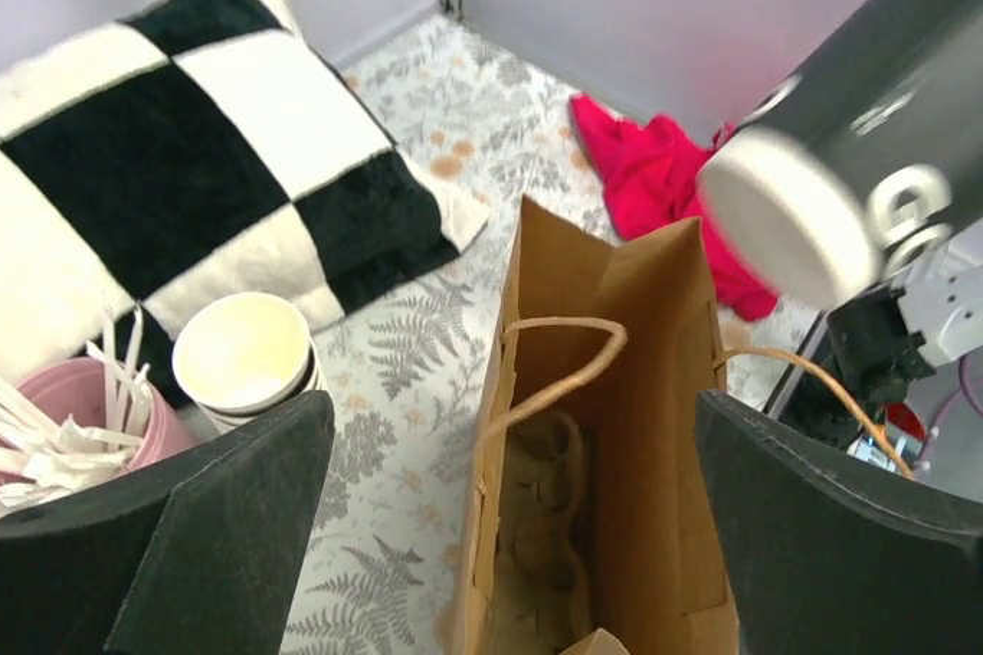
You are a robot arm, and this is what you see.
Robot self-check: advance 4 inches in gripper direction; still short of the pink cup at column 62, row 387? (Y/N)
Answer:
Y
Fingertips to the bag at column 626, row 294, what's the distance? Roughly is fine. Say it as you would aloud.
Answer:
ten inches
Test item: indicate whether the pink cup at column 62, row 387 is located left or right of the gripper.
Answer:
left
